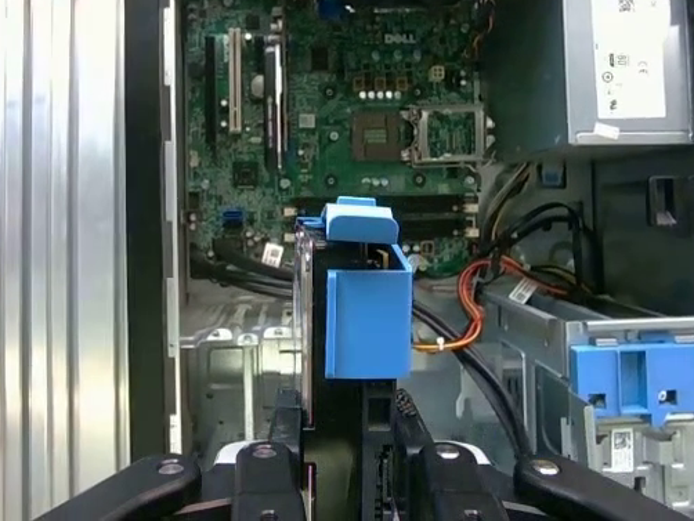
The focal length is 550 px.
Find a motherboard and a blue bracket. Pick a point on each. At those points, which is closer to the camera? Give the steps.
Motherboard: pixel (315, 109), depth ≈ 46.1 cm
Blue bracket: pixel (650, 382), depth ≈ 31.0 cm
Depths: 31.0 < 46.1
Answer: blue bracket
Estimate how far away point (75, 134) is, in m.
0.468
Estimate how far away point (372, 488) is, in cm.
13.3
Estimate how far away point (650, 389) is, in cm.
31.0
